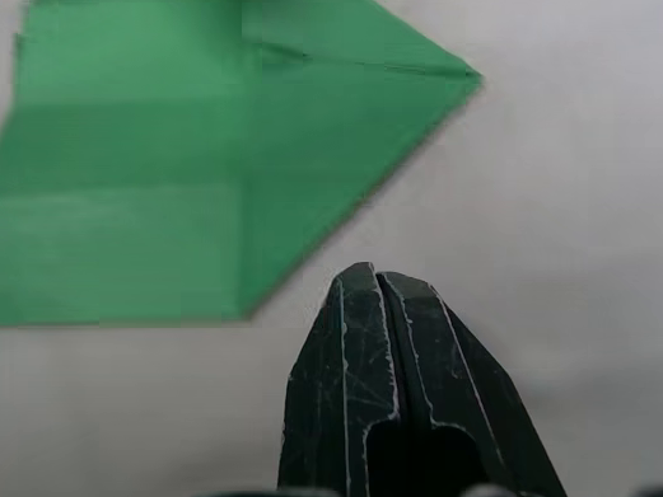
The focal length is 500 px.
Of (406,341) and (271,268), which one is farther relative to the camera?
(271,268)

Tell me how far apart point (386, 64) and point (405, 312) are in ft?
0.303

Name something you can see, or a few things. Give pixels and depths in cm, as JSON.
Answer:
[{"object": "paper", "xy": [236, 150], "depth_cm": 13.4}]

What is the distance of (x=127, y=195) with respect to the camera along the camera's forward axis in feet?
0.432

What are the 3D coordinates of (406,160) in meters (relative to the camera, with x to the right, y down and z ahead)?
(0.020, -0.023, 0.130)

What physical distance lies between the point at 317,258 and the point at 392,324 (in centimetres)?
5.4

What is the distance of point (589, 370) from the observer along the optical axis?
0.108m

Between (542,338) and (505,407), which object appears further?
(542,338)

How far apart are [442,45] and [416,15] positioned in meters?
0.013

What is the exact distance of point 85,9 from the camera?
15.4 cm

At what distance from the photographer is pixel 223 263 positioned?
0.404 feet

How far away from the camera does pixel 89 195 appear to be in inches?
5.21

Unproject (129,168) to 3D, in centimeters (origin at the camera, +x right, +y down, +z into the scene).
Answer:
(-5.5, -2.2, 13.5)

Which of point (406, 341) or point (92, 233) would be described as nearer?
point (406, 341)

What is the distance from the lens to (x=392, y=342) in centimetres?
6.8

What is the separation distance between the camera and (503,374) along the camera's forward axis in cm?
6.8

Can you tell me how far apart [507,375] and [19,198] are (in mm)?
129

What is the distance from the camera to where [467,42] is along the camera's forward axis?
0.466ft
